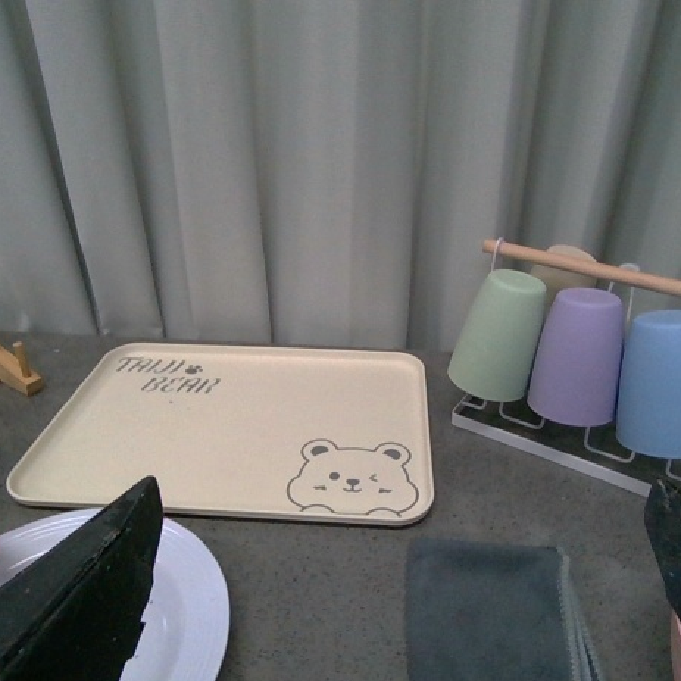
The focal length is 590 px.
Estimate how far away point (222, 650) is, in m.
0.360
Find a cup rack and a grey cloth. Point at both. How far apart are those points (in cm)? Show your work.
Cup rack: at (509, 422), depth: about 59.6 cm
Grey cloth: at (496, 628), depth: about 39.5 cm
Gap across the image: about 13.5 cm
Depth gap = 59.6 - 39.5 = 20.1 cm
Distance = sqrt(gap across the image^2 + depth gap^2) = sqrt(13.5^2 + 20.1^2) = 24.2 cm
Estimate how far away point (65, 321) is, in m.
0.762
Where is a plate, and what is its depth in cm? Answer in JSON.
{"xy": [172, 669], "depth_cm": 36.0}
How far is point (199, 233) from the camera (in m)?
0.662
